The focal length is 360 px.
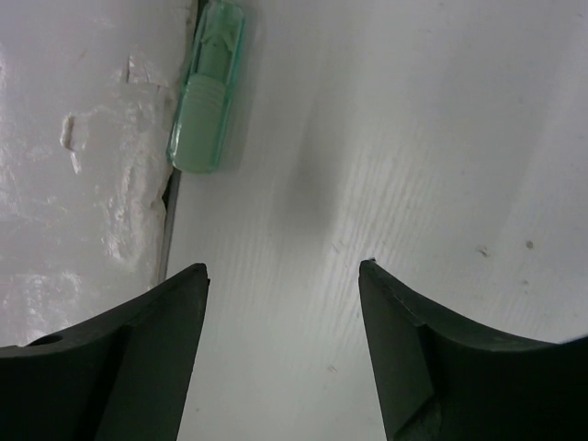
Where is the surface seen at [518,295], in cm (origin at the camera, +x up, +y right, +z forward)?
(-4.4, 13.7, 22.1)

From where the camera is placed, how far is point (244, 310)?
22.5 centimetres

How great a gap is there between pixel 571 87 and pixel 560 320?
0.139 m

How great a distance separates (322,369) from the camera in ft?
0.777

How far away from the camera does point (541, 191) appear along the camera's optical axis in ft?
0.664

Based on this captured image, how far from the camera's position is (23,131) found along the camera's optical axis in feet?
0.630

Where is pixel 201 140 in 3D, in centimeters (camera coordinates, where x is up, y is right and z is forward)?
(4.2, -4.8, 18.4)

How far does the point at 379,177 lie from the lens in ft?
0.658

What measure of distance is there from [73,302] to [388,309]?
203mm

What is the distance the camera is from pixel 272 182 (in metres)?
0.202

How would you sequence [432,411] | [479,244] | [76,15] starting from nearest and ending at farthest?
1. [432,411]
2. [76,15]
3. [479,244]

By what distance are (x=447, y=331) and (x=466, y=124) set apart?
15.0 cm

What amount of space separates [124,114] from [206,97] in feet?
0.156

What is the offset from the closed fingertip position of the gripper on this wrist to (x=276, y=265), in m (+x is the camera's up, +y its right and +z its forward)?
(-0.006, -0.006, 0.067)

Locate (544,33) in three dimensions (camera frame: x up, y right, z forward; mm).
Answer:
(95, 124, 179)

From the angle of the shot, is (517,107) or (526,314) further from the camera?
(526,314)

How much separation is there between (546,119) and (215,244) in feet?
0.636

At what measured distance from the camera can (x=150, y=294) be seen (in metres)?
0.107

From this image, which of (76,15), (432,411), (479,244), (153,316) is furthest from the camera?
(479,244)

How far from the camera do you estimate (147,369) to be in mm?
89

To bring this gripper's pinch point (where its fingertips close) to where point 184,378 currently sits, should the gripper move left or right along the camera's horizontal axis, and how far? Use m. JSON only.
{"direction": "left", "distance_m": 0.031}

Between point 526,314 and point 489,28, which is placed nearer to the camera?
point 489,28

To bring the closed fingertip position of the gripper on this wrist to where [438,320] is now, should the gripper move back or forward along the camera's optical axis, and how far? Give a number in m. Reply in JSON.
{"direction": "back", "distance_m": 0.064}

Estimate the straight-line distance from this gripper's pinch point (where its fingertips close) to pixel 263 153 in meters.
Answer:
0.076

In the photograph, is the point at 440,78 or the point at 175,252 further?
the point at 175,252

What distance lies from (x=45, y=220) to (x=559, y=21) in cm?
29.2

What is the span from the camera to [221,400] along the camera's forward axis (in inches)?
9.61
